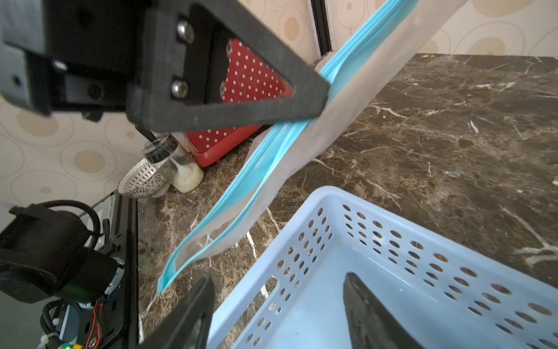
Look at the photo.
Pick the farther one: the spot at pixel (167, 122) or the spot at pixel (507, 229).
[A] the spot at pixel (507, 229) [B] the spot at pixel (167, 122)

A

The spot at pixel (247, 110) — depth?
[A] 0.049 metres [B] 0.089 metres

B

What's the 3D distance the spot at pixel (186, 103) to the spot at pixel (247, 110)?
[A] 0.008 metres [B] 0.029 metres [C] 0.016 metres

B

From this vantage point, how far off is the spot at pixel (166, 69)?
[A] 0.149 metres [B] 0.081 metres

B

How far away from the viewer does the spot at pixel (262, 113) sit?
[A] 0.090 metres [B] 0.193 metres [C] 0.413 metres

A

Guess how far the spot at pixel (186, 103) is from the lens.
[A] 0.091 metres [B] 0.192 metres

A

